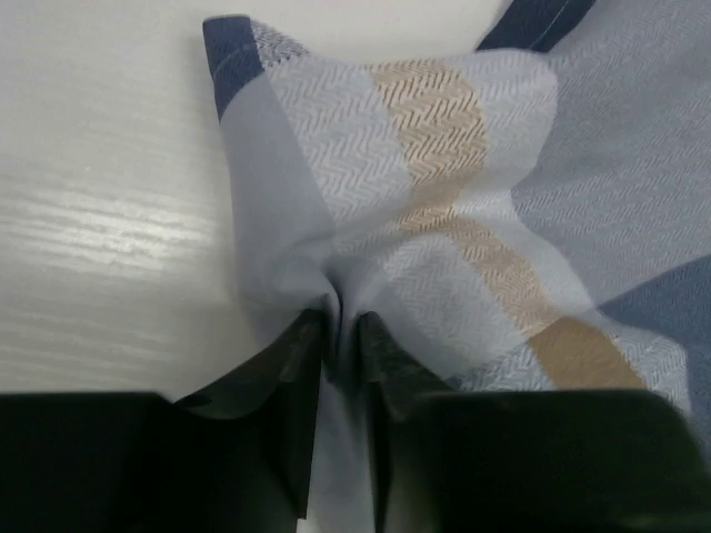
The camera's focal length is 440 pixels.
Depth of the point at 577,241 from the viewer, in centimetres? around 15.9 centimetres
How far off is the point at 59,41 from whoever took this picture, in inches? around 5.2 inches
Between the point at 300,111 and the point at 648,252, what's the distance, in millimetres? around 141 millimetres
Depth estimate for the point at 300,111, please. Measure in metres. around 0.118 metres
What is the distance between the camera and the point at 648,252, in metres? around 0.166 metres
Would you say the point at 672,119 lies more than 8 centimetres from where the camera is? yes
